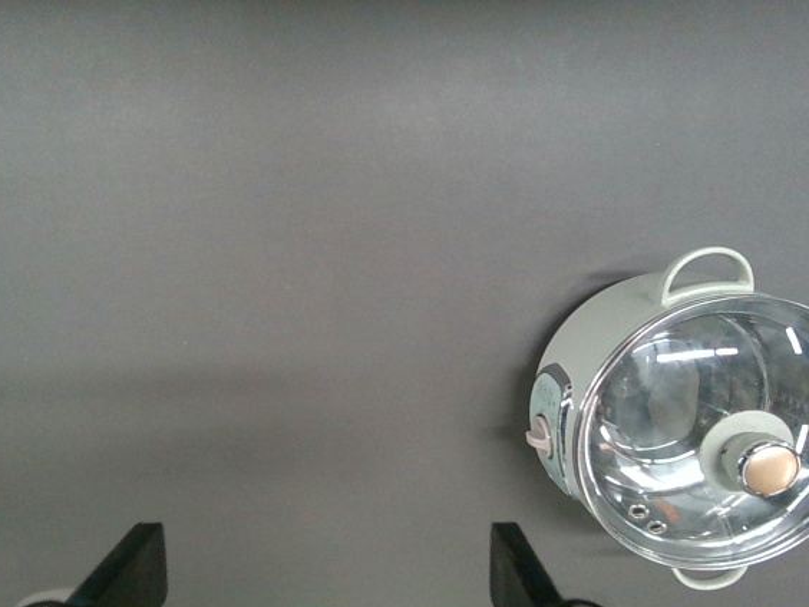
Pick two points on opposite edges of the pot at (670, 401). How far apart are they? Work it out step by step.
Actual size ≈ 25.1 cm
Edge pixels: (667, 269), (667, 564)
Size in the image = 564 - 269 = 295 px
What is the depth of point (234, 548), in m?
0.635
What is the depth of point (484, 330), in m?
0.565
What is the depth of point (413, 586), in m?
0.642
